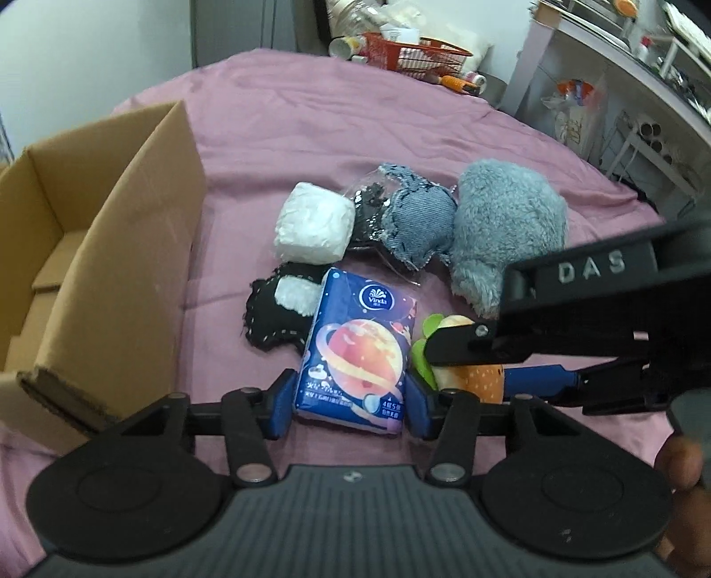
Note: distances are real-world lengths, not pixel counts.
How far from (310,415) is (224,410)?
0.05m

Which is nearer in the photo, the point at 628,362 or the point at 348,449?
the point at 628,362

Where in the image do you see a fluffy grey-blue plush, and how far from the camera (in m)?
(507, 236), 0.158 m

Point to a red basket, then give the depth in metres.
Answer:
[418,54], 0.467 metres

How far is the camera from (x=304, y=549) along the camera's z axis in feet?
0.13

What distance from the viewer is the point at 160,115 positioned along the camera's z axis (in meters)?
0.17

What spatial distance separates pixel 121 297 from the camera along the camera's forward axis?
98 millimetres

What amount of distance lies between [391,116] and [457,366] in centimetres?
34.0

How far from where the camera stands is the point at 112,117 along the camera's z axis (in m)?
0.16

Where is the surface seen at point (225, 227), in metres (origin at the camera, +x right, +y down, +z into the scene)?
(-0.090, -0.049, 0.220)

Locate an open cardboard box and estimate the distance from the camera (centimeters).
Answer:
(133, 267), 11.0 centimeters

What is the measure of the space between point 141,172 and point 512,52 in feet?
3.26

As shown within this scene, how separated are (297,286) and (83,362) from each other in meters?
0.11

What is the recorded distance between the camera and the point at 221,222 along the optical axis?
22.3 cm

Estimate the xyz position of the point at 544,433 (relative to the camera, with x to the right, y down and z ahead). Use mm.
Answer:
(55, 39, 77)

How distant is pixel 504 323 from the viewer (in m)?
0.09

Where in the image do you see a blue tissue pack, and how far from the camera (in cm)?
(360, 351), 13.4 cm

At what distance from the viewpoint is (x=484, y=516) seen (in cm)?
4.6

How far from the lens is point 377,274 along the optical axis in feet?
0.66

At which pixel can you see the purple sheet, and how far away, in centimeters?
[311, 125], 31.8 centimeters

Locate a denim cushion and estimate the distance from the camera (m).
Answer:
(418, 227), 0.172 m

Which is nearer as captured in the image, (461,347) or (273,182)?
(461,347)

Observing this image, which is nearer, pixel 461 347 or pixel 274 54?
pixel 461 347
